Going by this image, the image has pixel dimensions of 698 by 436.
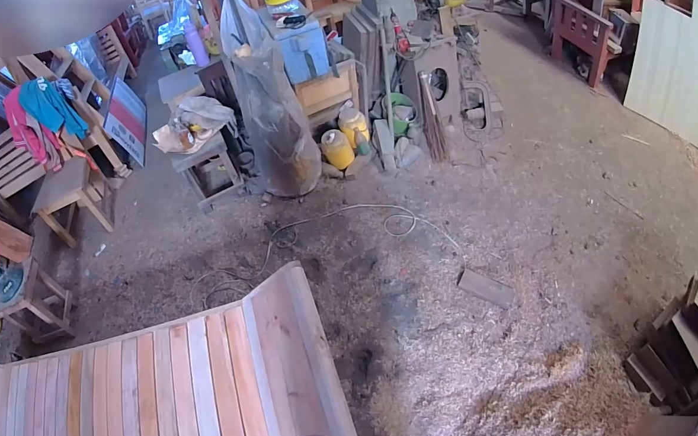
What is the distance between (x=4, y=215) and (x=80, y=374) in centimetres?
213.0

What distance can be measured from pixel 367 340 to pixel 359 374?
6.29 inches

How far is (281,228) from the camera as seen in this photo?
6.399 ft

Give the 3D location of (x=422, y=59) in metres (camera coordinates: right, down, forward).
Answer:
(0.434, -0.881, 1.886)

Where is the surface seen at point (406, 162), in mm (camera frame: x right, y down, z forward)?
(334, -313, 2052)

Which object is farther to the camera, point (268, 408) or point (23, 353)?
point (23, 353)

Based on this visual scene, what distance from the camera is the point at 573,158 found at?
2026 mm

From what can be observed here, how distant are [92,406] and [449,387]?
139.6 cm

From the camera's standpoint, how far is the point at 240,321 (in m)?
1.155

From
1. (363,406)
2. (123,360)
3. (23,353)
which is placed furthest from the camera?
(23,353)

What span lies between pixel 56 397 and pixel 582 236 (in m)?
2.662

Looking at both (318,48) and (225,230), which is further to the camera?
(225,230)

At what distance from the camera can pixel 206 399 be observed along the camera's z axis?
3.261ft

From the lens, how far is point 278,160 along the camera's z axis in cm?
179.7

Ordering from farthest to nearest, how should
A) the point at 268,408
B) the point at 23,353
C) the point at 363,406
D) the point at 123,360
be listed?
the point at 23,353 > the point at 363,406 > the point at 123,360 > the point at 268,408

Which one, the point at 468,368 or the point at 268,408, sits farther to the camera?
the point at 468,368

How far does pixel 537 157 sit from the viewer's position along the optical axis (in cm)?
209.8

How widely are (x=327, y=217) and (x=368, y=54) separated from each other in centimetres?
98.3

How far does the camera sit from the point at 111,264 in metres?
1.948

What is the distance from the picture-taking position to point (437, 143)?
82.54 inches

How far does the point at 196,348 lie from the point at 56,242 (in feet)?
6.343

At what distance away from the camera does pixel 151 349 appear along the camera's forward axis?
1.114 m

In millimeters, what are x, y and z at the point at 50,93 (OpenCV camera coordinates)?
(-1858, -813, 1628)
